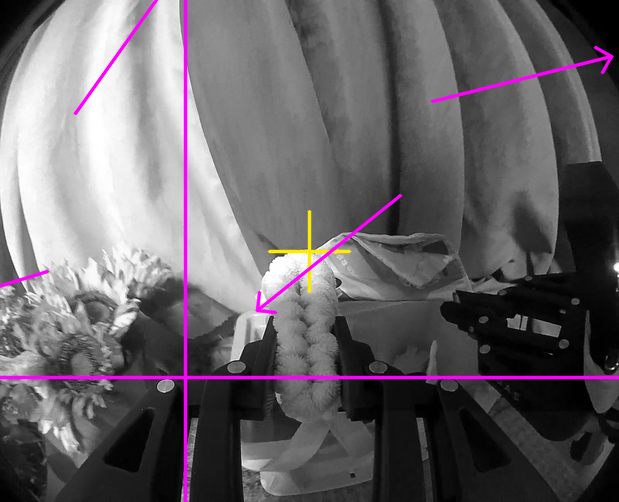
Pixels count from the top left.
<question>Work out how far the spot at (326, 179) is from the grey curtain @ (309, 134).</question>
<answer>50 mm.</answer>
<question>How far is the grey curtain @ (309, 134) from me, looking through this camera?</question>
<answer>214 mm.</answer>
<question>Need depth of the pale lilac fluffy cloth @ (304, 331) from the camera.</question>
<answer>101 mm.</answer>
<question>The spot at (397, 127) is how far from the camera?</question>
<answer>244 mm.</answer>
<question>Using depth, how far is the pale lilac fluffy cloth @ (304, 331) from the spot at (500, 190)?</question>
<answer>352 mm.</answer>
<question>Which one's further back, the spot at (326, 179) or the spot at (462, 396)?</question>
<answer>The spot at (326, 179).</answer>
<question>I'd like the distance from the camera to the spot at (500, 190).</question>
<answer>250 mm.</answer>
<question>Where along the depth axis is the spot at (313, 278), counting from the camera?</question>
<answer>113 mm.</answer>
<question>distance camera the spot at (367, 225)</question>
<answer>285 mm.</answer>
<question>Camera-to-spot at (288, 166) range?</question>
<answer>229 mm.</answer>
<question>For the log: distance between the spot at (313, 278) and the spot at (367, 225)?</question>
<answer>193 mm.</answer>
